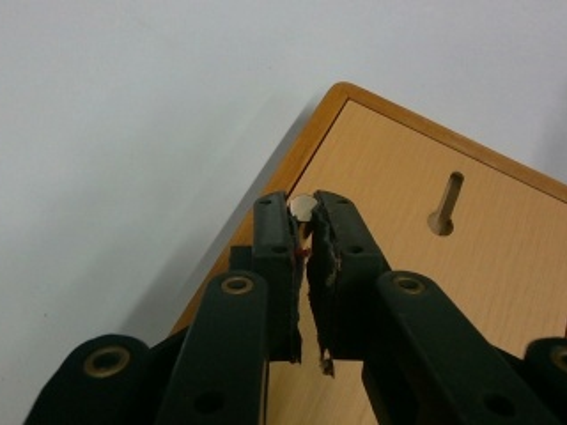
> How far is the thin wooden peg @ 302,206 from where the picture was taken?
(A) 0.18 meters
(B) 0.10 meters
B
> Determine the additional camera distance of point 165,225 over point 332,287.
(A) 0.04 meters
(B) 0.07 meters
B
> For this photo, is point 98,252 or point 497,137 closer to the camera?
(A) point 497,137
(B) point 98,252
B
